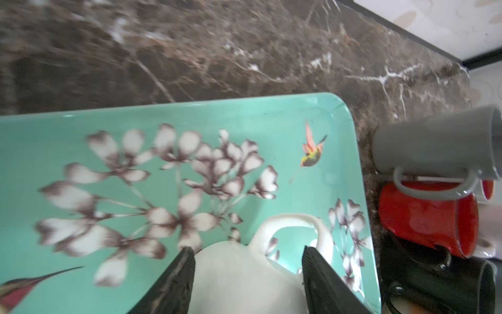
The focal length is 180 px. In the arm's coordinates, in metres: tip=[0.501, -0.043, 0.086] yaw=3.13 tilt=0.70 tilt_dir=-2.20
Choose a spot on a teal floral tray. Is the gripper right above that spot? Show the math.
Teal floral tray: pixel (129, 183)
Going straight down, the gripper lands at: (213, 225)
Offset right in the image: about -0.062 m
Offset up in the image: about 0.036 m
Image right, in the arm's axes = (cos(yaw), sin(yaw)) = (cos(3.13), sin(3.13)) = (-1.000, 0.012)
Image up, in the arm's axes = (-sin(yaw), cos(yaw)) = (-0.012, -1.000)
Move = offset right * image right + offset up * image up = -0.062 * (-1.000, 0.012) + 0.036 * (-0.012, -1.000) = (0.062, -0.037) m
Goal = tip + move = (0.501, -0.043) + (0.062, -0.037) = (0.563, -0.080) m
Distance to move = sqrt(0.062^2 + (-0.037)^2) = 0.072 m
Lined up (within 0.02 m)? 0.072 >= 0.02, so no
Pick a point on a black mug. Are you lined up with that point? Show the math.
Black mug: pixel (450, 286)
Going straight down, the gripper lands at: (213, 225)
Offset right in the image: about 0.270 m
Offset up in the image: about -0.082 m
Image right, in the arm's axes = (cos(yaw), sin(yaw)) = (cos(3.13), sin(3.13)) = (-1.000, 0.012)
Image up, in the arm's axes = (-sin(yaw), cos(yaw)) = (-0.012, -1.000)
Move = offset right * image right + offset up * image up = 0.270 * (-1.000, 0.012) + (-0.082) * (-0.012, -1.000) = (-0.269, 0.085) m
Goal = tip + move = (0.501, -0.043) + (-0.269, 0.085) = (0.232, 0.042) m
Distance to move = sqrt((-0.269)^2 + 0.085^2) = 0.282 m
Lined up (within 0.02 m)? 0.282 >= 0.02, so no
